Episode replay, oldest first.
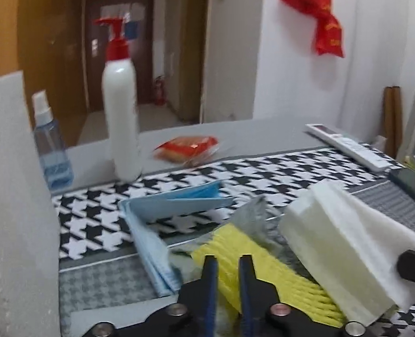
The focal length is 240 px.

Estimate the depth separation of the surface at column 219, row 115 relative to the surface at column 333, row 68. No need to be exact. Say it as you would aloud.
Forty-four centimetres.
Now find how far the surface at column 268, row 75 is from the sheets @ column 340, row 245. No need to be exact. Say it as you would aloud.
One hundred thirty-one centimetres.
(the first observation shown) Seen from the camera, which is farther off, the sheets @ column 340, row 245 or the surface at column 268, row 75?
The surface at column 268, row 75.
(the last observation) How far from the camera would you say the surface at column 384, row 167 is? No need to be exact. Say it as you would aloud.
Thirty-two centimetres.
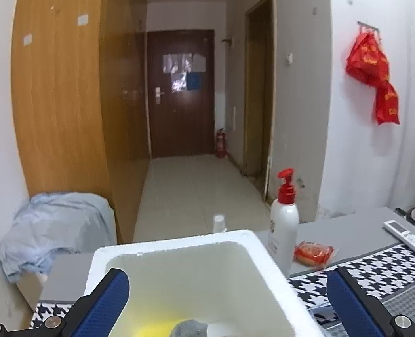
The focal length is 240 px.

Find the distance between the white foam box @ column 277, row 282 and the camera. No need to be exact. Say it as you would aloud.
Eighteen centimetres.
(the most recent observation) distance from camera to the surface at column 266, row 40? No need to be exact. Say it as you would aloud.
Two hundred thirty-three centimetres.
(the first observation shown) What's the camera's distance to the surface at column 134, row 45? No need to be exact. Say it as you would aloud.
Three hundred eighteen centimetres.
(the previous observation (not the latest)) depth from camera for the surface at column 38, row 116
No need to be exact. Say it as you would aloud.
Twenty-four centimetres.
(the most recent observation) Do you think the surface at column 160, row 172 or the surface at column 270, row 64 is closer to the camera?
The surface at column 270, row 64.
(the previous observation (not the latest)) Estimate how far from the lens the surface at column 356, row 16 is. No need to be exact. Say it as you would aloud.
One hundred twenty-three centimetres.
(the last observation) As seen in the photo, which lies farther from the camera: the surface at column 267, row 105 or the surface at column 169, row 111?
The surface at column 169, row 111.
